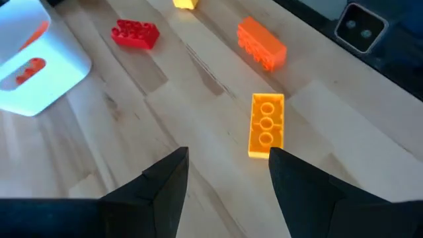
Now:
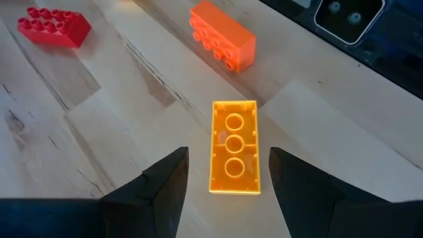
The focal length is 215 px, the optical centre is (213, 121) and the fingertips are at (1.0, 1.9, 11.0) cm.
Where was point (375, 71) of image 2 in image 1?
[383, 74]
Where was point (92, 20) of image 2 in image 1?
[160, 28]
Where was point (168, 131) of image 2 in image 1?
[218, 113]
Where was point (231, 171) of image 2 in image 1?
[263, 141]
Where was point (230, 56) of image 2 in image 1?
[266, 60]
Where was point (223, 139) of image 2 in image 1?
[258, 119]
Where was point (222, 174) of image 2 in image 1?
[257, 142]
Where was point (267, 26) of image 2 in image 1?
[297, 36]
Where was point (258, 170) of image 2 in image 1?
[281, 142]
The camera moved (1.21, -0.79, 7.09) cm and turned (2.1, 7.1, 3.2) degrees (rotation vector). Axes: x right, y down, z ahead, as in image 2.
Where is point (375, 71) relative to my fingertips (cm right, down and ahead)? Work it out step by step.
In image 1: (383, 74)
Lens distortion: small
With the camera's turn undone = (383, 74) rotated by (-2.1, -7.1, -3.2) degrees = (340, 78)
Shift in x = 340 - 375 = -35 px
Pixels from centre = 340 - 213 = 127 px
Depth = (focal length * move right - pixels from centre * move ahead) / shift = (215 * 1.21 - 127 * 7.09) / (-35) = (260.15 - 900.43) / (-35) = -640.28 / (-35) = 18.3 cm
Right of the camera ~ 14.1 cm
Down from the camera ~ -4.3 cm
Offset = (right, down, depth) - fingertips = (14.1, -4.3, 18.3) - (1.0, 1.9, 11.0) = (13.1, -6.2, 7.3) cm
Between the fingers? no
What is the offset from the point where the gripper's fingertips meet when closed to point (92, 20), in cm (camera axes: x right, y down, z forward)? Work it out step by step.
In image 1: (160, 28)
Lens distortion: small
With the camera's turn undone = (160, 28) rotated by (-2.1, -7.1, -3.2) degrees = (127, 38)
Shift in x = 127 - 92 = 35 px
Pixels from centre = 127 - 213 = -86 px
Depth = (focal length * move right - pixels from centre * move ahead) / shift = (215 * 1.21 - (-86) * 7.09) / 35 = (260.15 - (-609.74)) / 35 = 869.89 / 35 = 24.9 cm
Right of the camera = (x - centre x) * depth / focal length = (92 - 213) * 24.9 / 215 = -14.0 cm
Down from the camera = (y - centre y) * depth / focal length = (20 - 121) * 24.9 / 215 = -11.7 cm
Offset = (right, down, depth) - fingertips = (-14.0, -11.7, 24.9) - (1.0, 1.9, 11.0) = (-15.0, -13.6, 13.9) cm
Between the fingers? no
